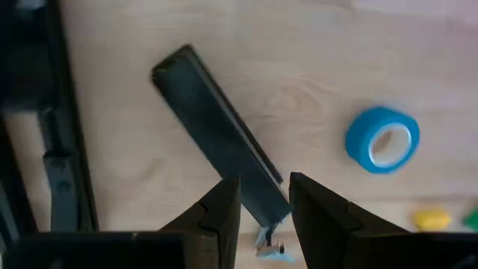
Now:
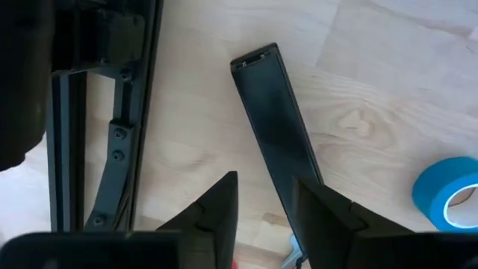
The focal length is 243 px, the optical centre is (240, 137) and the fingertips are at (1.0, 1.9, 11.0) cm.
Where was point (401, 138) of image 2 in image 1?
[323, 103]
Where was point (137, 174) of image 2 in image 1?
[91, 199]
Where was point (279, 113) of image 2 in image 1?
[209, 106]
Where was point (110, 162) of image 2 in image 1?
[57, 195]
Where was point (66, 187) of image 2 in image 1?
[14, 236]
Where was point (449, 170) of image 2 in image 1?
[368, 122]
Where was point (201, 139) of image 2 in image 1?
[145, 149]
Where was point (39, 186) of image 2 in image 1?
out of view
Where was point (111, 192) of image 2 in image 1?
[67, 225]
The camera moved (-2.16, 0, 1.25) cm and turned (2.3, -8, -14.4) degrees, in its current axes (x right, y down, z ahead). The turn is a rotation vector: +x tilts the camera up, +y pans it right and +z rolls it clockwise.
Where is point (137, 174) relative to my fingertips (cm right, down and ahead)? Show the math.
Match in image 1: (91, 199)
Lens distortion: small, but there's too little parallax to triangulate reliably
Depth ~ 22.5 cm
Right of the camera = (x - centre x) * depth / focal length = (137 - 240) * 22.5 / 243 = -9.5 cm
Down from the camera = (y - centre y) * depth / focal length = (174 - 137) * 22.5 / 243 = 3.4 cm
From the fingertips = (right, down, depth) - fingertips = (-9.5, 3.4, 22.5) - (1.0, 1.9, 11.0) = (-10.5, 1.5, 11.5) cm
Would the fingertips close on that exact spot? no
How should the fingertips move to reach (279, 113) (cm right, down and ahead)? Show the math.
Match in image 1: (209, 106)
Lens distortion: small
Corrected for the turn = (209, 106) rotated by (-2.3, 8, 14.4) degrees = (250, 114)
Shift in x = 250 - 279 = -29 px
Pixels from centre = 250 - 240 = 10 px
Depth = (focal length * move right - pixels from centre * move ahead) / shift = (243 * (-2.16) - 10 * 1.25) / (-29) = (-524.88 - 12.5) / (-29) = -537.38 / (-29) = 18.5 cm
Right of the camera = (x - centre x) * depth / focal length = (279 - 240) * 18.5 / 243 = 3.0 cm
Down from the camera = (y - centre y) * depth / focal length = (113 - 137) * 18.5 / 243 = -1.8 cm
From the fingertips = (right, down, depth) - fingertips = (3.0, -1.8, 18.5) - (1.0, 1.9, 11.0) = (2.0, -3.7, 7.5) cm
Would the fingertips close on that exact spot? no
